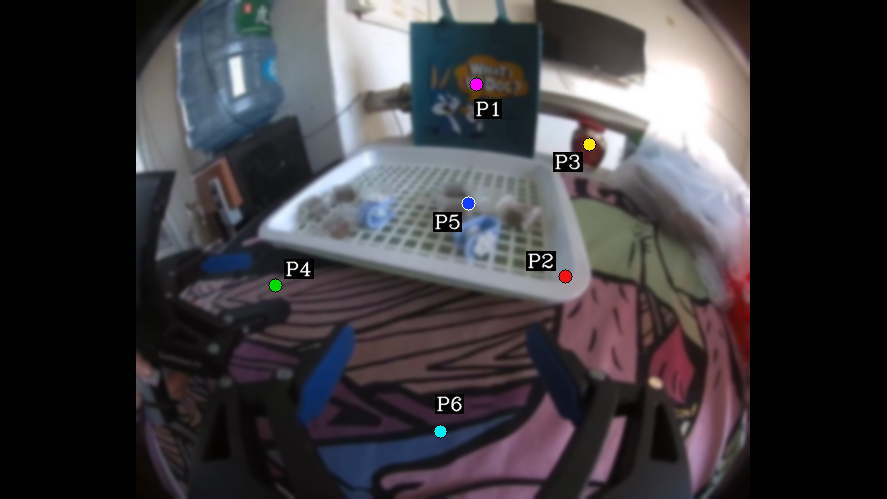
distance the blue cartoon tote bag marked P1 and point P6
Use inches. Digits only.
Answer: 20.0
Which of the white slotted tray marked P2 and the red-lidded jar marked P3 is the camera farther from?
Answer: red-lidded jar
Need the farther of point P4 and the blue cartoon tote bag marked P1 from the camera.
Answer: blue cartoon tote bag marked P1
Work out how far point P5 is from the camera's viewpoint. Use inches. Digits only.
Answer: 8.7
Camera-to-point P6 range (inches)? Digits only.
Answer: 4.1
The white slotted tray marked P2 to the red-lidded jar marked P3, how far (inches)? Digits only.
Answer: 15.9
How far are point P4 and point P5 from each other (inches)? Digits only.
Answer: 8.1
